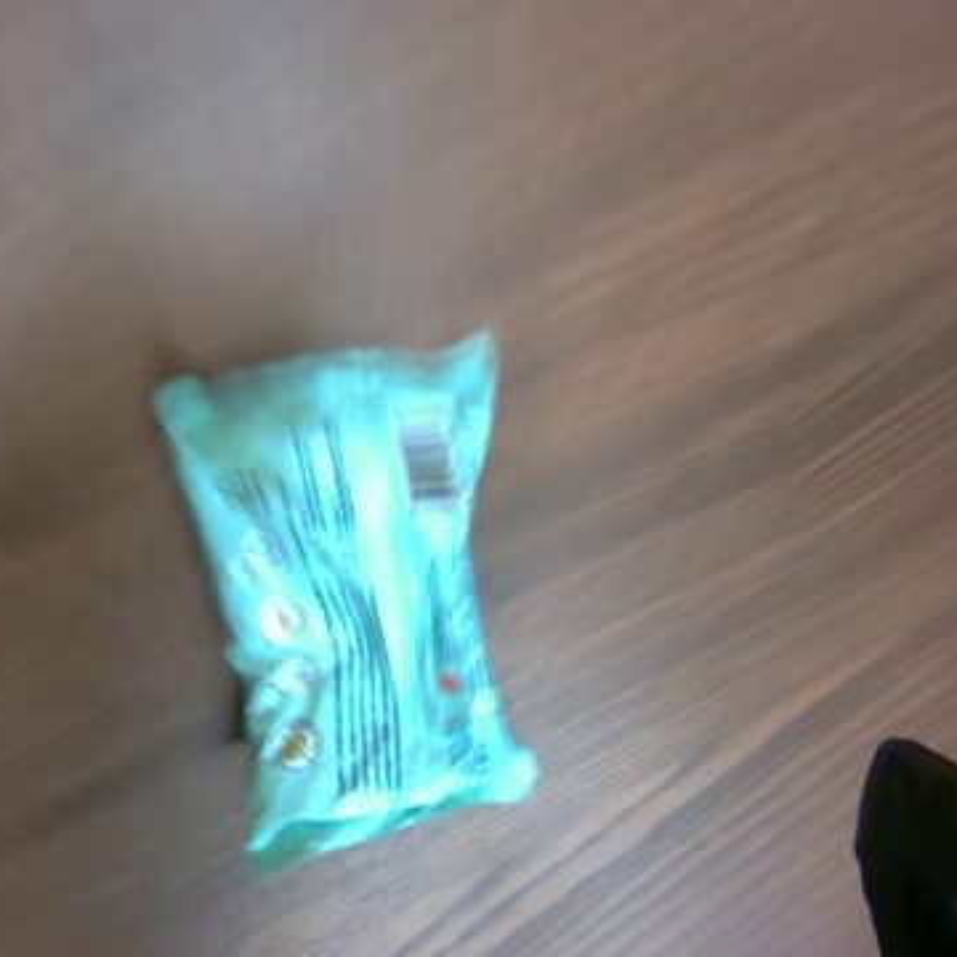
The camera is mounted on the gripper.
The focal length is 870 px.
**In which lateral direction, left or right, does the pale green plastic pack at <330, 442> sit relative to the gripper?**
Left.

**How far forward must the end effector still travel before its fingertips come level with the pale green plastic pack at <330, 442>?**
11.9 cm.

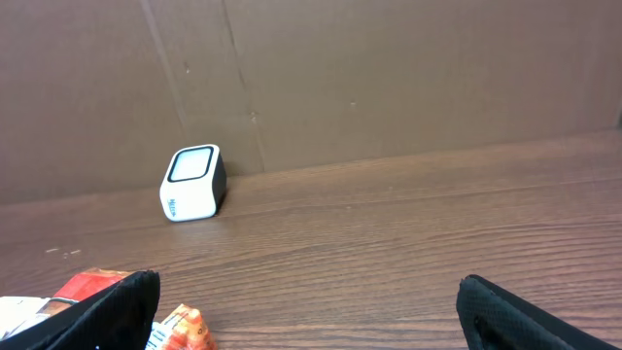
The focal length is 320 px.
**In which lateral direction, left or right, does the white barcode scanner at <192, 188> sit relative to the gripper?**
Left.

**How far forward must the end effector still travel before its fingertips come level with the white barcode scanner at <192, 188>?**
37.6 cm.

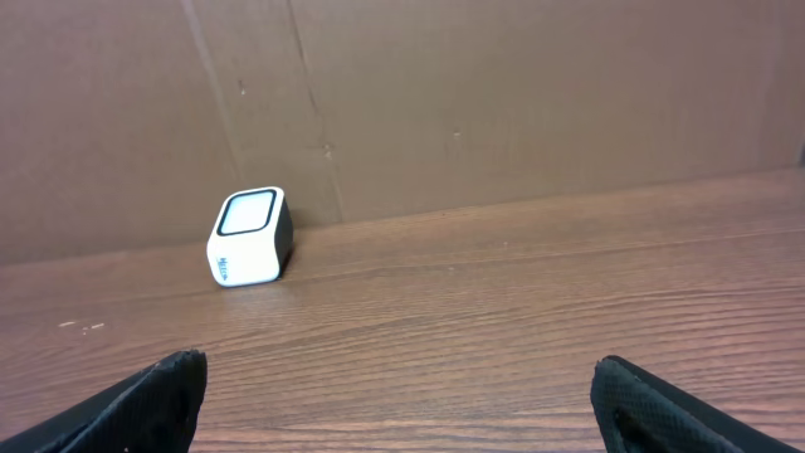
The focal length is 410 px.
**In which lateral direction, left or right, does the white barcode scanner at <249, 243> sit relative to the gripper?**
Left.

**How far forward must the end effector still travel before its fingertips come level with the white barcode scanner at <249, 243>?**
37.6 cm.

